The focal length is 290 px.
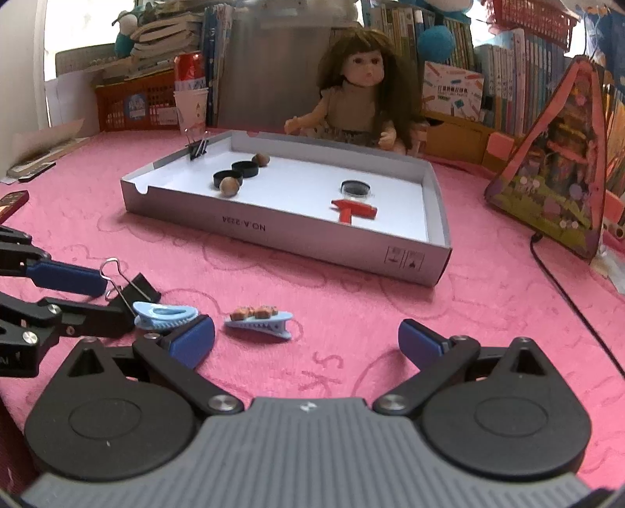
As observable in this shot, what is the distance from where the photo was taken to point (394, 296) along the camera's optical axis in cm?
19.0

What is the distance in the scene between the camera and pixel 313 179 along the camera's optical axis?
0.344m

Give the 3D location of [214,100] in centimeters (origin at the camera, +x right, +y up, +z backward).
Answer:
(-20.4, 32.1, -55.1)

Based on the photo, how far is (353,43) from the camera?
0.355 meters

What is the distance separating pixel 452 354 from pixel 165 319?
132mm

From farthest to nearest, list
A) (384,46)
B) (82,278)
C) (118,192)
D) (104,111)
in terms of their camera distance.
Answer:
(104,111)
(384,46)
(118,192)
(82,278)

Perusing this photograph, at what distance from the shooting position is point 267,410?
5.4 centimetres

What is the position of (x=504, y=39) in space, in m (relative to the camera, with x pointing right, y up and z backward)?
(0.377, 0.403, -0.352)

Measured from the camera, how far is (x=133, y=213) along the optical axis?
0.255 m

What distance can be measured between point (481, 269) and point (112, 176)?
46.5cm

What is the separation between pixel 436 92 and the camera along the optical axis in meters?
0.437

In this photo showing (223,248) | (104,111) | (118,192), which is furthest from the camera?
(104,111)

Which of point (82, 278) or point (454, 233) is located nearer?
point (82, 278)

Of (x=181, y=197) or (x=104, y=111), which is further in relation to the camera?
(x=104, y=111)

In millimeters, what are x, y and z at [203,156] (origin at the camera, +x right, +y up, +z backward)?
(-143, 125, -366)

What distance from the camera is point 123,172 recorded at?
14.01 inches

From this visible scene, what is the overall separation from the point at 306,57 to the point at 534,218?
0.483m

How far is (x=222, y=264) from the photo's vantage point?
0.673ft

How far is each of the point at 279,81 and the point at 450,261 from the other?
1.581 ft

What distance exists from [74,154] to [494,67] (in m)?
0.872

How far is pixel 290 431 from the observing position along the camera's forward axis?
0.048m

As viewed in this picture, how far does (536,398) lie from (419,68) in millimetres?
554

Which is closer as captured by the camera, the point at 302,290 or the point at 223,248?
the point at 302,290
